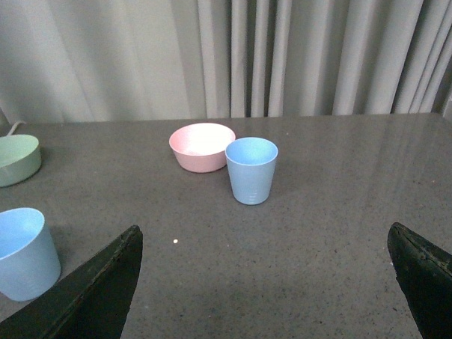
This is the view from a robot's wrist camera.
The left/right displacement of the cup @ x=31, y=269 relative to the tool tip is 0.23 m to the left.
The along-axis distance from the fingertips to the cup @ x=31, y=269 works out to 0.14 m.
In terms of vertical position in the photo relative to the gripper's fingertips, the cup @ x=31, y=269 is further down.
